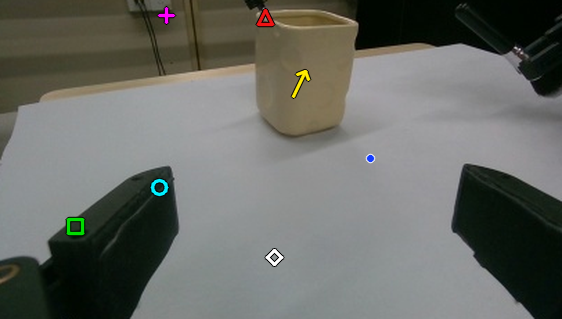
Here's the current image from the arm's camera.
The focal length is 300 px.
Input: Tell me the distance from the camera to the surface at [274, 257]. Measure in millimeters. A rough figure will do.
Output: Approx. 194 mm
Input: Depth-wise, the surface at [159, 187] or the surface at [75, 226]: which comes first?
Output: The surface at [75, 226]
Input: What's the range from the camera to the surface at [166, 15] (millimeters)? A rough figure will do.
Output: Approx. 1291 mm
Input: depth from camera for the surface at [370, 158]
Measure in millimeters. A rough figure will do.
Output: Approx. 288 mm
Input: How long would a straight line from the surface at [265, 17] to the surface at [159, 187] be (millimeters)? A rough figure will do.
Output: Approx. 239 mm
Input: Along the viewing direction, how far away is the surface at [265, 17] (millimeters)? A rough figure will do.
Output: Approx. 276 mm
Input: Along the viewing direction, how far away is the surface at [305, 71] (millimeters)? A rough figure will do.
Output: Approx. 268 mm
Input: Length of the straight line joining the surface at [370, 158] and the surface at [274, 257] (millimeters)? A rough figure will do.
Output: Approx. 145 mm
